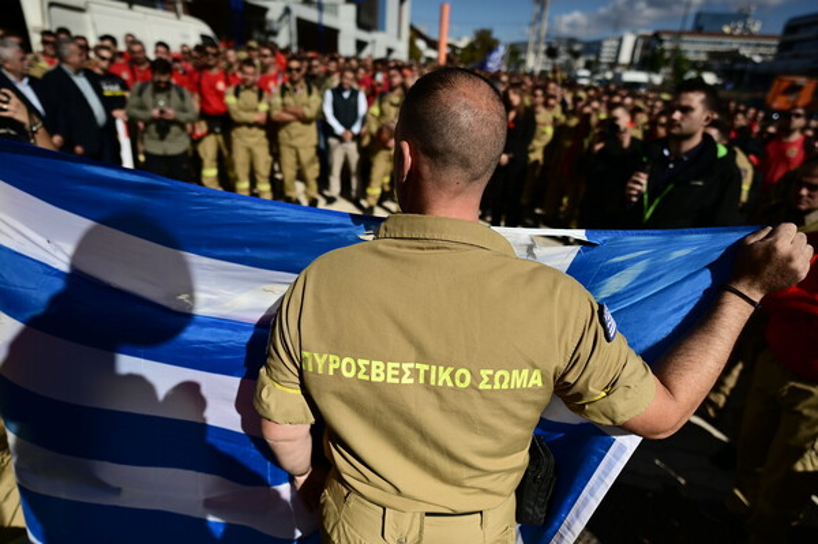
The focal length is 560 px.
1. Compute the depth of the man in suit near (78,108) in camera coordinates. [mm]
4786 mm or so.
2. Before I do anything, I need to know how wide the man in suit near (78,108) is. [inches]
Probably around 19.9 in.
